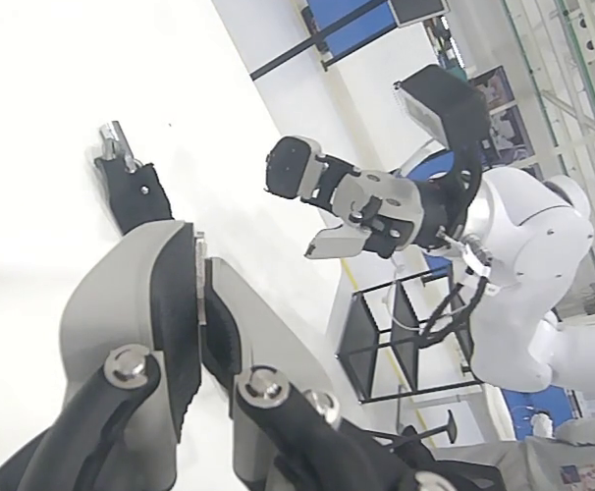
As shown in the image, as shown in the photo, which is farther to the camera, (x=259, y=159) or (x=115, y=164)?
(x=259, y=159)

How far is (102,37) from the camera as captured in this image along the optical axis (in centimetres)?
45.8

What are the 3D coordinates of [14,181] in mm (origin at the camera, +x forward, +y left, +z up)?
(294, 194, 46)

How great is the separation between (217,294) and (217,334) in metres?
0.010

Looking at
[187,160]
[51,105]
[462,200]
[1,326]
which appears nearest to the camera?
[1,326]

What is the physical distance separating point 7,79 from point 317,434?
0.363 meters

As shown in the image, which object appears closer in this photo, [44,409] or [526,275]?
[44,409]

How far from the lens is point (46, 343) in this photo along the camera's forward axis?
0.869 ft

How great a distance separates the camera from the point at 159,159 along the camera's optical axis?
0.478 meters

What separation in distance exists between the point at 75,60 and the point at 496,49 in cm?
504.7

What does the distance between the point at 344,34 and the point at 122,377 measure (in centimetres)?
429.0

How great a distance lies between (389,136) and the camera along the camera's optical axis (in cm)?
437.1

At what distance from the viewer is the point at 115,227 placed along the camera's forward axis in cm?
37.6

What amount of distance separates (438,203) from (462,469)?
1.564 m

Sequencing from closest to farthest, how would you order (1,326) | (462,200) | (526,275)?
(1,326) → (462,200) → (526,275)

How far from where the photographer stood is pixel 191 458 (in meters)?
0.374

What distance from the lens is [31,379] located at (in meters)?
0.246

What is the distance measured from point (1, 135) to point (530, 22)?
5306mm

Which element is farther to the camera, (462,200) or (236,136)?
(236,136)

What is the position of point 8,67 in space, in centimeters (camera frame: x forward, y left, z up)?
(32.4, 21.9, 13.9)

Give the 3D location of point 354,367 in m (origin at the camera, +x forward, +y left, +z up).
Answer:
(2.545, -0.294, -0.638)

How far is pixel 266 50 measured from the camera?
3.267 metres

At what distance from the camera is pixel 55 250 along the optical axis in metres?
0.304
